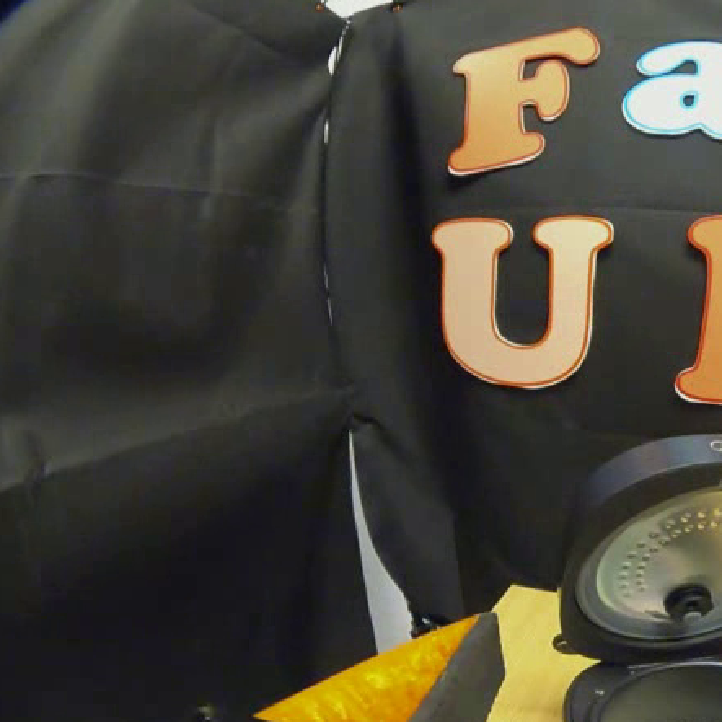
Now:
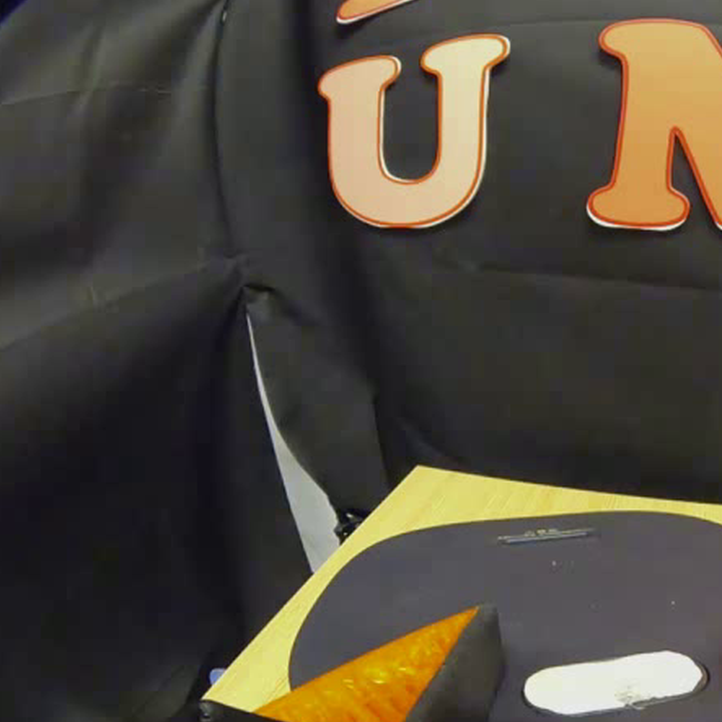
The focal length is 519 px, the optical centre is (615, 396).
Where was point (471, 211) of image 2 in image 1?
[575, 379]
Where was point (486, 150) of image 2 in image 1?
[591, 328]
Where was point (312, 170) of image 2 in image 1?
[416, 312]
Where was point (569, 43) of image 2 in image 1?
[662, 231]
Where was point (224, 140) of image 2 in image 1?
[331, 273]
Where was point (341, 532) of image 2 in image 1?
[417, 636]
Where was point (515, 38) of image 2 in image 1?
[618, 223]
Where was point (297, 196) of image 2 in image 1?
[398, 332]
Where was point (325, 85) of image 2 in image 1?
[438, 237]
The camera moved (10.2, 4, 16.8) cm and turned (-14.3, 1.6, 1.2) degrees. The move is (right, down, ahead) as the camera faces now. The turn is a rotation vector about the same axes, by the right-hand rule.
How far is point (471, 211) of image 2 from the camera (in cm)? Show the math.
Same point in image 1: (575, 379)
Lens distortion: too large to triangulate
Estimated depth: about 64.6 cm
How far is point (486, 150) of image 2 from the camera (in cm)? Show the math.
Same point in image 1: (591, 328)
Lens distortion: too large to triangulate
Estimated depth: about 59.8 cm
